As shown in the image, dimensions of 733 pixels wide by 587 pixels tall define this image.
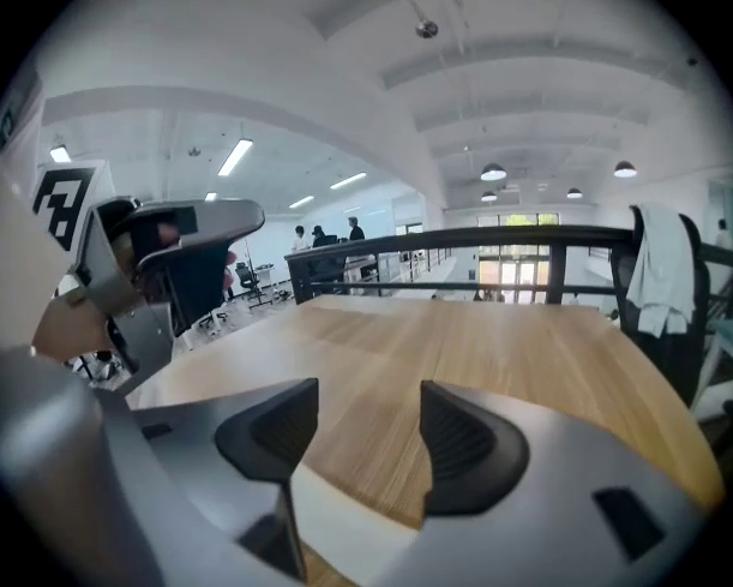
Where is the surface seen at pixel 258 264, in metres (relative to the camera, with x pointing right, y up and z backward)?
(-3.744, 0.999, -5.674)

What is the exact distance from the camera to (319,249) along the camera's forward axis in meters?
1.118

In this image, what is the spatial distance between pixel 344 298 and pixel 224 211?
0.789m

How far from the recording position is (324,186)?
5.515m

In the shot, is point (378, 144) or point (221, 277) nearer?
point (221, 277)

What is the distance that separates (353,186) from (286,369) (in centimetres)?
619.7

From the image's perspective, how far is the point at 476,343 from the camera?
0.354 m

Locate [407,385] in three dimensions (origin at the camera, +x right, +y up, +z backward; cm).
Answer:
(6.8, -15.5, -27.8)

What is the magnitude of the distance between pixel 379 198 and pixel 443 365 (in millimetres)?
5799

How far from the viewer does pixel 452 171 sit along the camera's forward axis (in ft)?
15.450

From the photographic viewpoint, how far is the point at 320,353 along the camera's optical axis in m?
0.416

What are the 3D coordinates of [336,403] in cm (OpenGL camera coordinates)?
(-4.8, -17.6, -25.9)

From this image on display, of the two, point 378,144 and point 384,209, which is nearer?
point 378,144

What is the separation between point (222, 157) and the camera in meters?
2.726

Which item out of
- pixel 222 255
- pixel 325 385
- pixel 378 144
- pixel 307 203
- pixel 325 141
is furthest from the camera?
pixel 307 203

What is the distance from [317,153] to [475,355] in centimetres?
518.7

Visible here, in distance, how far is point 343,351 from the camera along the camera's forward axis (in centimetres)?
41.5

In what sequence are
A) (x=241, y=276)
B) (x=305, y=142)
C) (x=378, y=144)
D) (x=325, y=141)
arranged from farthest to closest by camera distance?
(x=241, y=276), (x=305, y=142), (x=378, y=144), (x=325, y=141)

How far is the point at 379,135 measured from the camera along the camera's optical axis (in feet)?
6.733

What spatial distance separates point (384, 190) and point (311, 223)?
8.917 ft

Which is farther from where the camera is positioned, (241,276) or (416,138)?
(241,276)

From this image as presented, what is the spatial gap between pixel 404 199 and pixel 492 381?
566.4 cm

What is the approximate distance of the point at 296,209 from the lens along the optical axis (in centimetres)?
597.4
